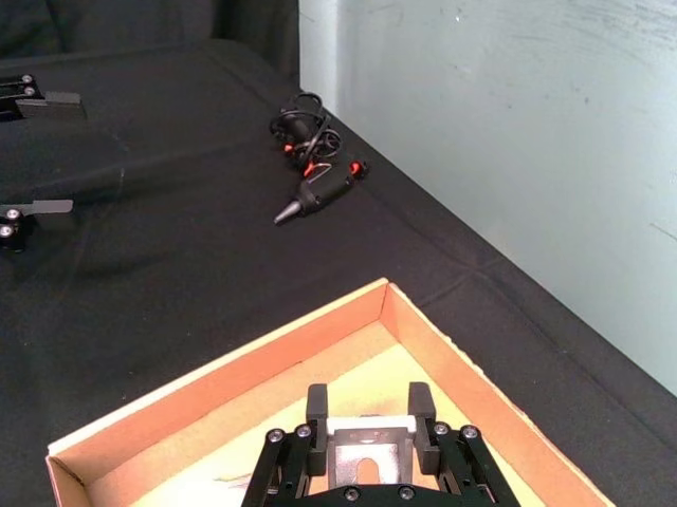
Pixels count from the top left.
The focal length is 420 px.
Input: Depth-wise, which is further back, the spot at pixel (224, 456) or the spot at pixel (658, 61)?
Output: the spot at pixel (658, 61)
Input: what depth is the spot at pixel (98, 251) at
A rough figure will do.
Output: approx. 0.32 m
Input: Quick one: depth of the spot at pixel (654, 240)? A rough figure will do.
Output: approx. 0.50 m
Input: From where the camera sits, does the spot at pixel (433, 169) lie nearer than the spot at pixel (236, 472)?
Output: no
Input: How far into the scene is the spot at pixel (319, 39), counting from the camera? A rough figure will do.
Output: approx. 0.90 m
